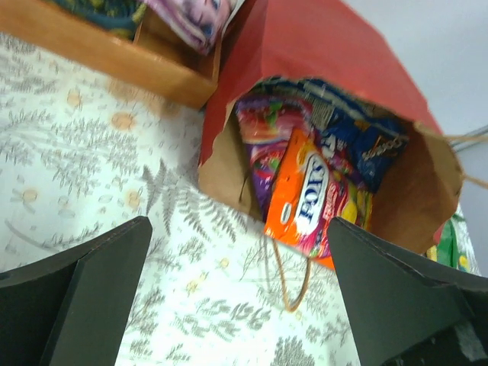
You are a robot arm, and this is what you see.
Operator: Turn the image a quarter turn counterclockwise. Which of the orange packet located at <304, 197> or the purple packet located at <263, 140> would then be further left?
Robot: The purple packet.
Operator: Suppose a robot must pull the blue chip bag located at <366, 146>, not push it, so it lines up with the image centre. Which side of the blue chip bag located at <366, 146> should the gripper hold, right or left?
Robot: Left.
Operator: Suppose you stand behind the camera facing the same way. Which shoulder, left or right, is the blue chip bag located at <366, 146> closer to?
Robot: Right.
